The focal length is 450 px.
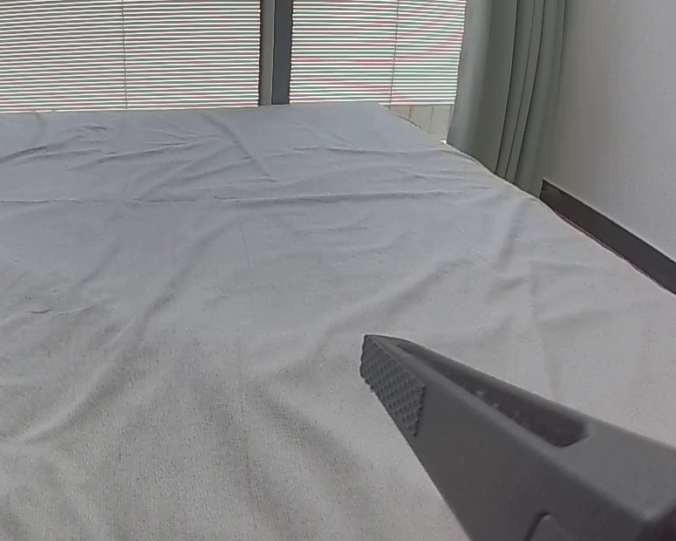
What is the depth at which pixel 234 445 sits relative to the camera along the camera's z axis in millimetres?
416

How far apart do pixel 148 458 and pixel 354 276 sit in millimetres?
375

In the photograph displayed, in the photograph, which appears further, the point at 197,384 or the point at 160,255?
the point at 160,255

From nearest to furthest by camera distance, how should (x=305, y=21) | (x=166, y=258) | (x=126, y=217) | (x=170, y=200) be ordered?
1. (x=166, y=258)
2. (x=126, y=217)
3. (x=170, y=200)
4. (x=305, y=21)

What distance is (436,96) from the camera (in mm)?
1698

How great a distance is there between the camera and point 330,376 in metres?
0.50

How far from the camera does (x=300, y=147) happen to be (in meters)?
1.09

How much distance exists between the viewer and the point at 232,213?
772 millimetres

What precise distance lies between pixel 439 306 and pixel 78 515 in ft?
1.54

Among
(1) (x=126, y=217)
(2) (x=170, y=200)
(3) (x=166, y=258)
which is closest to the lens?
(3) (x=166, y=258)

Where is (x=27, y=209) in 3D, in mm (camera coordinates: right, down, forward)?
(-526, -78, 658)

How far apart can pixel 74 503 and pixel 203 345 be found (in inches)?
8.66

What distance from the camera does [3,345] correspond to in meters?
0.43

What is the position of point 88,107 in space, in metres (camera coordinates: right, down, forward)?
(-0.835, -0.533, 1.312)

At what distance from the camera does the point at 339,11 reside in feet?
4.59

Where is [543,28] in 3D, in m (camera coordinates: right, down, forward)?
(0.814, -0.791, 1.544)

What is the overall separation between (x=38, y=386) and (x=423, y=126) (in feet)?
5.31

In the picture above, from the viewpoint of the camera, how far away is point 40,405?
39.0cm

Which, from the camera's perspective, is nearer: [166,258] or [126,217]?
[166,258]

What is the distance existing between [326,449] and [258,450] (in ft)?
0.20

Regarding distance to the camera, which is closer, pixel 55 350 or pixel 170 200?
pixel 55 350

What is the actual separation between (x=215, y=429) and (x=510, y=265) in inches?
19.97

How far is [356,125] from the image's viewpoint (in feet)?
4.28
